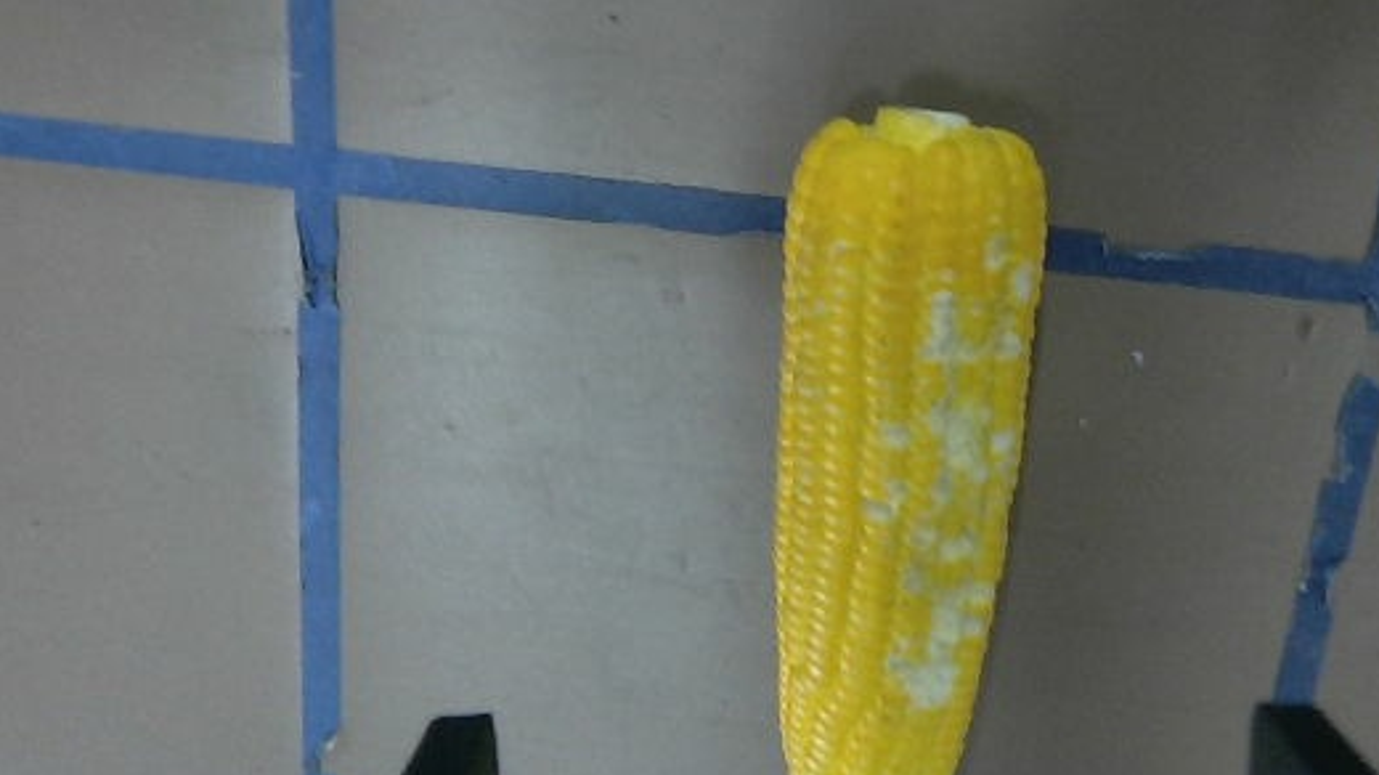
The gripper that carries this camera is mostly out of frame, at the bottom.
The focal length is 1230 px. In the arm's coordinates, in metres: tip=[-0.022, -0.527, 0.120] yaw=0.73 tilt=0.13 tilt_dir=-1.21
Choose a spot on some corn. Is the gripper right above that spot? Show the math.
Corn: pixel (916, 211)
Spot straight below the gripper: (853, 490)
Error right in the image: about 0.011 m
Error up in the image: about 0.056 m
Image right, in the arm's axes = (cos(yaw), sin(yaw)) = (cos(0.73), sin(0.73)) = (0.745, 0.667)
Image up, in the arm's axes = (-sin(yaw), cos(yaw)) = (-0.667, 0.745)
Move = error right * image right + error up * image up = 0.011 * (0.745, 0.667) + 0.056 * (-0.667, 0.745) = (-0.029, 0.049) m
Goal = tip + move = (-0.022, -0.527) + (-0.029, 0.049) = (-0.051, -0.478) m
Length of the move = sqrt((-0.029)^2 + 0.049^2) = 0.057 m
Lined up (within 0.02 m)? 0.057 >= 0.02, so no
